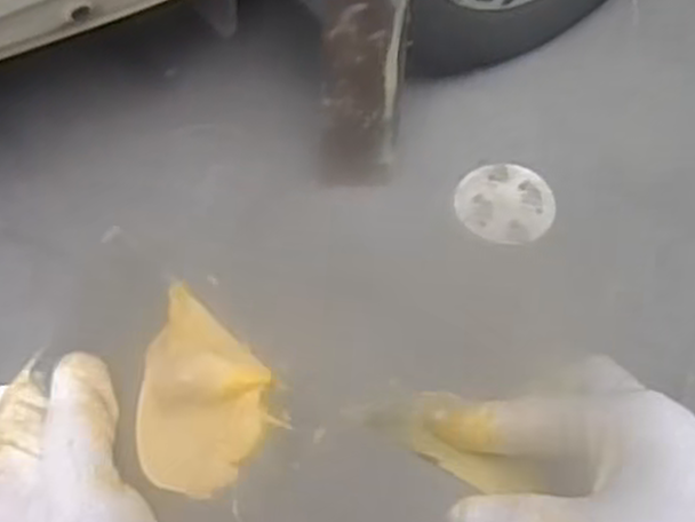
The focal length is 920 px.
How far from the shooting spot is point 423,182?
116.4 cm

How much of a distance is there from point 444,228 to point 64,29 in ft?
1.644

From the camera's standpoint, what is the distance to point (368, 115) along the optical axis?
3.585ft

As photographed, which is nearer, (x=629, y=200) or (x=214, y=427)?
(x=214, y=427)

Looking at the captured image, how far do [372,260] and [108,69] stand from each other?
1.551 feet

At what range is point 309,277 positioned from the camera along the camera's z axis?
3.561ft

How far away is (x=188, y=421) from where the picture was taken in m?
0.351

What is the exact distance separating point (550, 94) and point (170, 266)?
0.567 metres

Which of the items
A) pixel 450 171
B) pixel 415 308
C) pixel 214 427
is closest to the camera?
pixel 214 427

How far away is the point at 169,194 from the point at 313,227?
0.205 meters

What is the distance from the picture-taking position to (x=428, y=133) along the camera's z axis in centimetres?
120.4

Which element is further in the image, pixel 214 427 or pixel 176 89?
pixel 176 89

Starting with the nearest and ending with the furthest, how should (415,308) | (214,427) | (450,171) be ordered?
1. (214,427)
2. (415,308)
3. (450,171)

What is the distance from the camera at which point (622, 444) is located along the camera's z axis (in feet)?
1.138

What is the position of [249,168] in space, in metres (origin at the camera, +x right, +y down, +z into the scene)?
(-0.127, -0.120, 1.191)

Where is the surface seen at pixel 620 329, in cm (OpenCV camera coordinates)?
(30.0, 7.5, 100.9)

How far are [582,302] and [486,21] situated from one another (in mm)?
412

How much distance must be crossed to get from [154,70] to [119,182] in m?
0.180

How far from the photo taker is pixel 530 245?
1106 mm

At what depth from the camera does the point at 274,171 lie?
3.886 feet

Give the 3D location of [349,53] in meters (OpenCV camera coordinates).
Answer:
(0.002, -0.234, 1.034)

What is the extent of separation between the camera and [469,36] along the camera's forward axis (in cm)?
121.6

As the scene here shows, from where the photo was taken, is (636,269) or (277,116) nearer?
(636,269)
